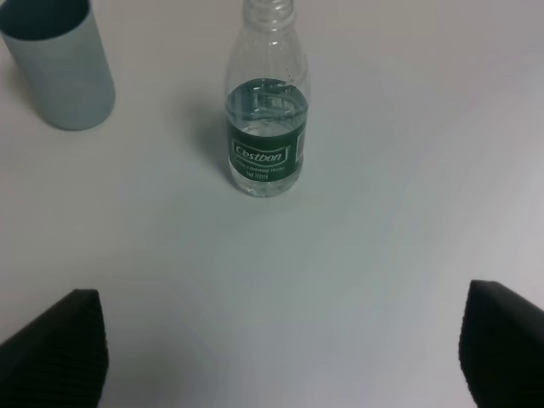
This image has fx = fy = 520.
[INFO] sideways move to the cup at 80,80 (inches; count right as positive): -5.7
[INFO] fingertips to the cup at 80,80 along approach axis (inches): 12.7
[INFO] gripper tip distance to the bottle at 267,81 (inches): 9.3
